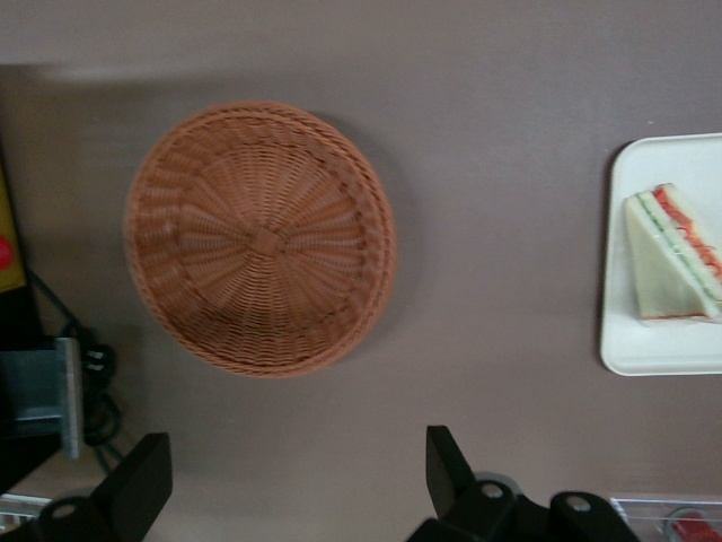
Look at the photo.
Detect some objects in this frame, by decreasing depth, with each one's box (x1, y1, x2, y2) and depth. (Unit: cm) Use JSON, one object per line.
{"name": "yellow emergency stop box", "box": [0, 167, 26, 294], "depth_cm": 51.3}
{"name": "white rectangular plate", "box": [601, 133, 722, 376], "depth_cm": 50.6}
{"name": "brown wicker basket", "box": [125, 102, 397, 377], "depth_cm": 50.1}
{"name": "sandwich", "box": [625, 184, 722, 322], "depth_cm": 44.1}

